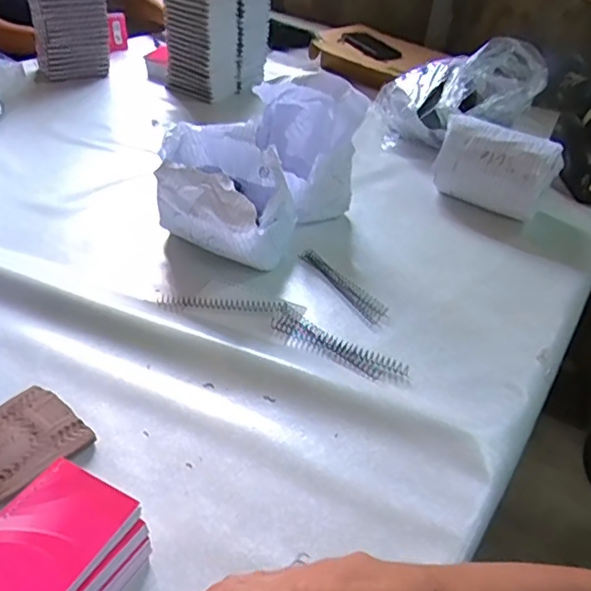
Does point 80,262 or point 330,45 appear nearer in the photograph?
point 80,262

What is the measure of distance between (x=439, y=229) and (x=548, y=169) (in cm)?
17.9

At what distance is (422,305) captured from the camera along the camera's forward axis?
685mm

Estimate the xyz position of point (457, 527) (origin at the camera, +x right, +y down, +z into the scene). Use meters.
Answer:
(0.137, 0.195, 0.455)

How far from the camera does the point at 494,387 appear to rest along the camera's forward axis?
0.579 meters

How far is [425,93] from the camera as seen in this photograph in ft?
3.369

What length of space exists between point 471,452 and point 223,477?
0.234 metres

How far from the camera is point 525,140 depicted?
0.847 meters

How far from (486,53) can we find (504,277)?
484mm

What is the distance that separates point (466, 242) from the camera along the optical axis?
2.656ft

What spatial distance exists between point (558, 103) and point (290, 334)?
1172 millimetres

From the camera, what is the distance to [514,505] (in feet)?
4.489

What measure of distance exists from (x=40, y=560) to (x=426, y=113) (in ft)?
3.025

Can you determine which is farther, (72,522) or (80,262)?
(80,262)

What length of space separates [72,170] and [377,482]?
2.304 feet

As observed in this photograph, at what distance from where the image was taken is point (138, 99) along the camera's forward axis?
4.075 ft

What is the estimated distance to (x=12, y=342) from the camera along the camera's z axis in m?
0.571

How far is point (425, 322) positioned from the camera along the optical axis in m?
0.658

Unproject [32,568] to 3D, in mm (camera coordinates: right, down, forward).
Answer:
(-174, 180, 356)

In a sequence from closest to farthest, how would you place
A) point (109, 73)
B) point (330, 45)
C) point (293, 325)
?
1. point (293, 325)
2. point (109, 73)
3. point (330, 45)

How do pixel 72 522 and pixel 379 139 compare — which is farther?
pixel 379 139

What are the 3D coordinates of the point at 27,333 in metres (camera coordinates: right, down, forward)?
(-0.287, 0.041, 0.580)

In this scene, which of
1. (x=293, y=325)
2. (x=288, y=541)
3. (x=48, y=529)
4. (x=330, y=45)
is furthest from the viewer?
(x=330, y=45)
